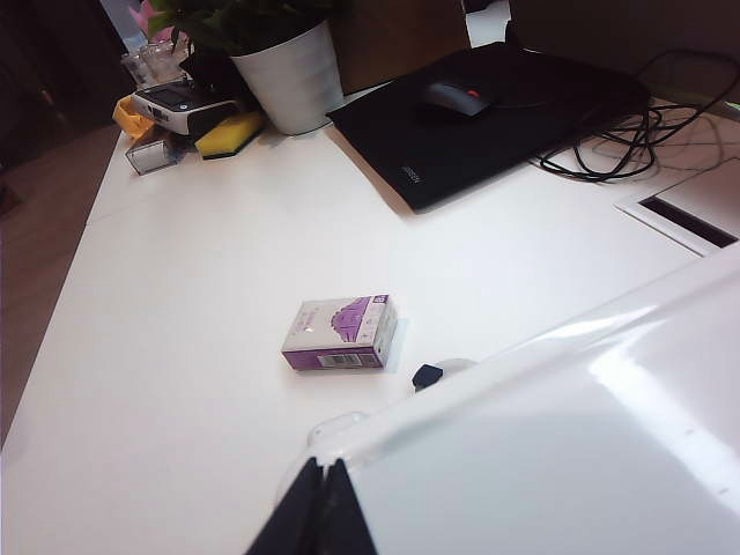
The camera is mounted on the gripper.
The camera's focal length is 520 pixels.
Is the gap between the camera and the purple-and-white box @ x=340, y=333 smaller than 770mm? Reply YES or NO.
YES.
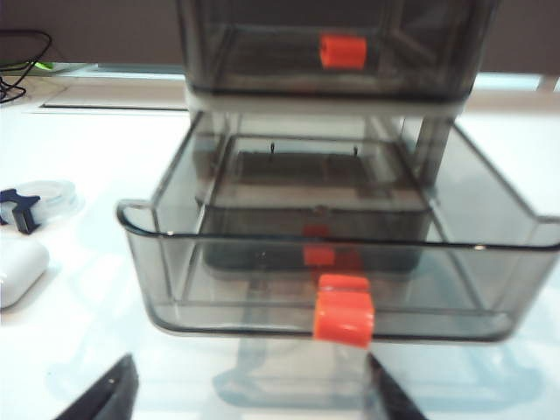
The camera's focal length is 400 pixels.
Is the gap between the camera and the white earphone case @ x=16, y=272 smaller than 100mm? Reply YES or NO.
NO.
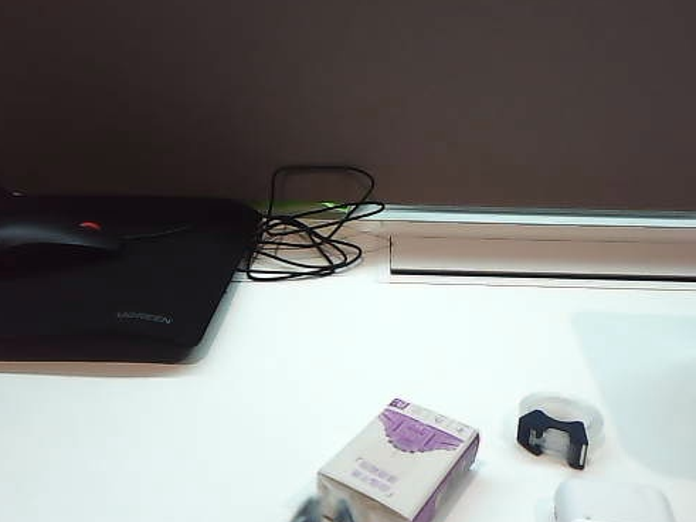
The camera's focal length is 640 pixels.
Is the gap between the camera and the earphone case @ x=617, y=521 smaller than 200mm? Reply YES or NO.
NO.
